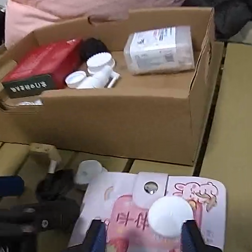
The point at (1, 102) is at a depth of 227 mm.
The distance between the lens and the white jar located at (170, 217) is 136 mm.
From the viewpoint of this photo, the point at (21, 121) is 228 mm away.
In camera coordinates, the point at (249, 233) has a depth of 138 mm.
